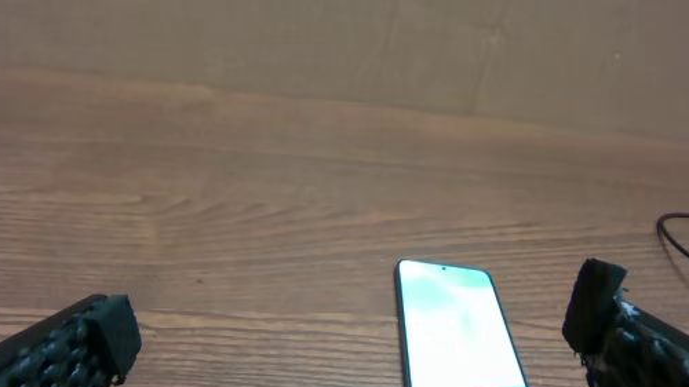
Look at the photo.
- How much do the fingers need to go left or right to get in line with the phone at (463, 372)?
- The side offset from the fingertips to the phone at (463, 372) works out to 7.8 cm to the right.
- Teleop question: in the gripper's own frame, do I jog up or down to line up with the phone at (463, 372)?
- In the gripper's own frame, pointing straight at the phone at (463, 372) requires the gripper to move down.
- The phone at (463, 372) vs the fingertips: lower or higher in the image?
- In the image, the phone at (463, 372) appears lower than the fingertips.
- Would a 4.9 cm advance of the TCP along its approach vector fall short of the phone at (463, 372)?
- Yep
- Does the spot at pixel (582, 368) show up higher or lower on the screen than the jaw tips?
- In the frame, the spot at pixel (582, 368) appears lower than the jaw tips.
